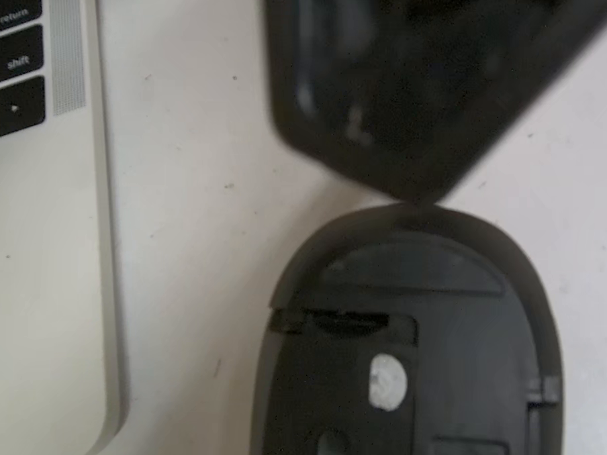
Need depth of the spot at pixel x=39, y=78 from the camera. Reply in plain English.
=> In this image, the depth of the spot at pixel x=39, y=78 is roughly 168 mm.
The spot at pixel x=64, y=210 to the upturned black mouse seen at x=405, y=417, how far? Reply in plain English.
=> In the real scene, the spot at pixel x=64, y=210 and the upturned black mouse seen at x=405, y=417 are separated by 119 mm, point to point.
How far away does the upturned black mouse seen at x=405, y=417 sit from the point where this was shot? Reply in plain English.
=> Relative to the camera, the upturned black mouse seen at x=405, y=417 sits at a depth of 71 mm.
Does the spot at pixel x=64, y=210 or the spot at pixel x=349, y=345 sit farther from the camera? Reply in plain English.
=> From the camera's viewpoint, the farther of the spot at pixel x=64, y=210 and the spot at pixel x=349, y=345 is the spot at pixel x=64, y=210.
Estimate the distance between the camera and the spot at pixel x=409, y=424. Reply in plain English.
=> The spot at pixel x=409, y=424 has a depth from the camera of 70 mm.
